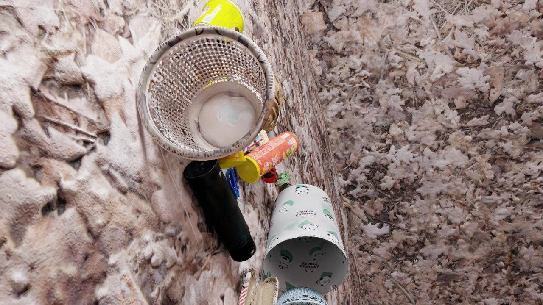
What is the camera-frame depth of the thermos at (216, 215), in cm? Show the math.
Edge pixels: (196, 160), (246, 260)
True size across the line of sight ≈ 23.1 cm
Size in the image = √((246 - 196)² + (260 - 160)²) = 112 px
Focal length ≈ 390 px
Depth = focal length · true size / size in the image = 390 · 23.1 / 112 = 80.4 cm
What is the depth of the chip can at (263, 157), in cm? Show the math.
Edge pixels: (239, 176), (298, 141)
True size across the line of sight ≈ 18.7 cm
Size in the image = √((298 - 239)² + (176 - 141)²) = 69 px
Depth = focal length · true size / size in the image = 390 · 18.7 / 69 = 105.7 cm
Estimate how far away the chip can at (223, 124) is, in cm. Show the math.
Edge pixels: (226, 90), (226, 168)
True size across the line of sight ≈ 17.2 cm
Size in the image = 168 - 90 = 78 px
Depth = focal length · true size / size in the image = 390 · 17.2 / 78 = 86.0 cm
